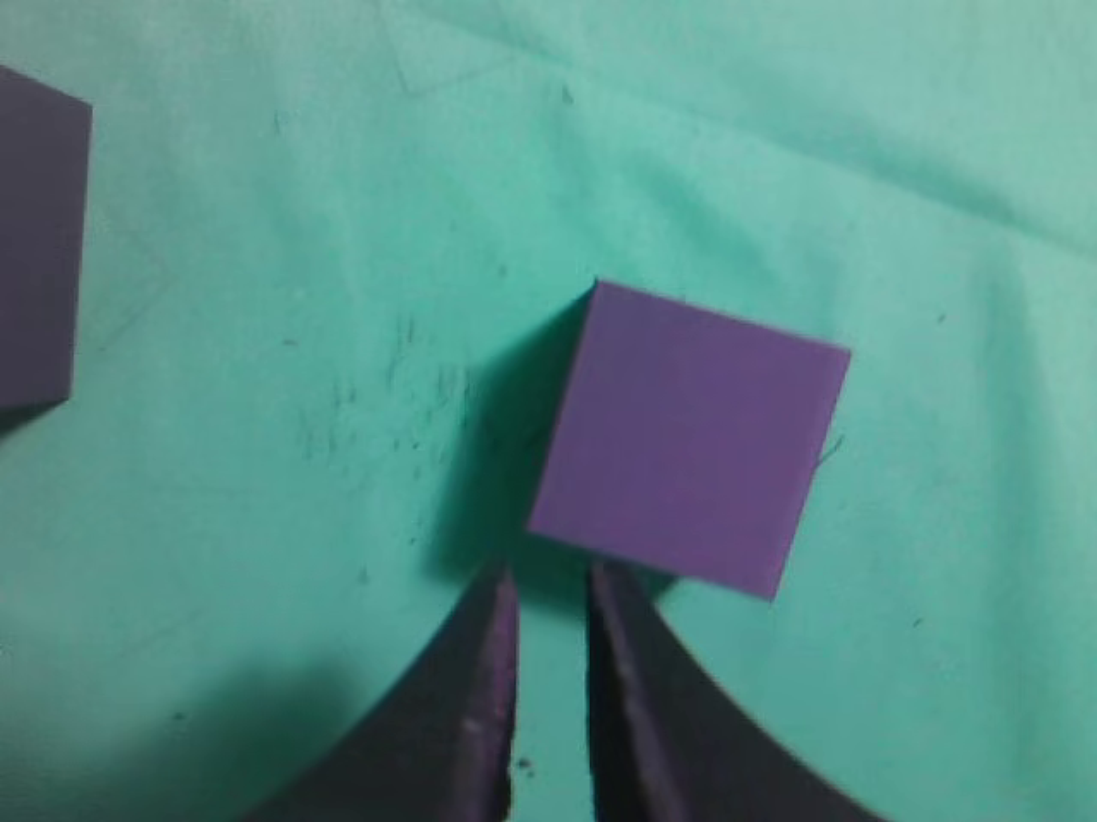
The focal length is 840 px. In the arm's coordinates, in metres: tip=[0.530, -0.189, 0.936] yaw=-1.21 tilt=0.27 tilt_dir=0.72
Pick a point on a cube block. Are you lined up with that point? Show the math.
Cube block: at (689, 439)
Going straight down, the gripper lands at: (565, 453)
Error right in the image ≈ 0.026 m
Error up in the image ≈ 0.003 m
Image right, in the arm's axes = (cos(yaw), sin(yaw)) = (cos(-1.21), sin(-1.21)) = (0.353, -0.936)
Image up, in the arm's axes = (-sin(yaw), cos(yaw)) = (0.936, 0.353)
Move = error right × image right + error up × image up = 0.026 × (0.353, -0.936) + 0.003 × (0.936, 0.353) = (0.012, -0.023) m
Target = tip + move = (0.530, -0.189) + (0.012, -0.023) = (0.542, -0.212) m
Length of the move = √(0.012² + (-0.023)²) = 0.026 m
Lined up (within 0.02 m)? 0.026 ≥ 0.02, so no
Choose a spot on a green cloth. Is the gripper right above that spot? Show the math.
Green cloth: at (345, 206)
Going straight down, the gripper lands at: (565, 453)
Error right in the image ≈ -0.061 m
Error up in the image ≈ 0.053 m
Image right, in the arm's axes = (cos(yaw), sin(yaw)) = (cos(-1.21), sin(-1.21)) = (0.353, -0.936)
Image up, in the arm's axes = (-sin(yaw), cos(yaw)) = (0.936, 0.353)
Move = error right × image right + error up × image up = -0.061 × (0.353, -0.936) + 0.053 × (0.936, 0.353) = (0.028, 0.076) m
Target = tip + move = (0.530, -0.189) + (0.028, 0.076) = (0.558, -0.113) m
Length of the move = √(0.028² + 0.076²) = 0.081 m
Lined up (within 0.02 m)? 0.081 ≥ 0.02, so no
